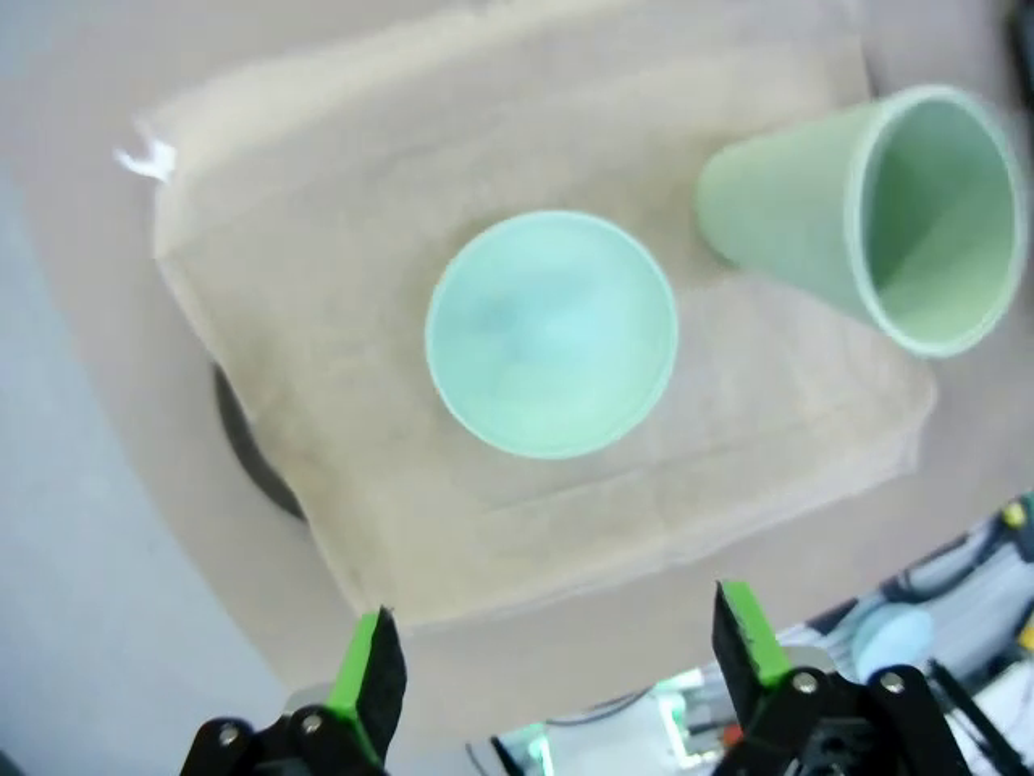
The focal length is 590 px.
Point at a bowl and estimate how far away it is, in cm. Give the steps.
Position in the image: (550, 333)
Edges: (551, 210), (551, 458)
Size in the image = 458 - 210 = 248 px
Real size ≈ 12.4 cm
Depth = focal length * real size / size in the image = 590 * 12.4 / 248 = 29.5 cm
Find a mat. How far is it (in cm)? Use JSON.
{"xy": [322, 193], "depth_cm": 27.6}
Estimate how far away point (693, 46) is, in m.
0.272
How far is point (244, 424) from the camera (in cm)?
31.3
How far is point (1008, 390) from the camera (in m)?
0.433
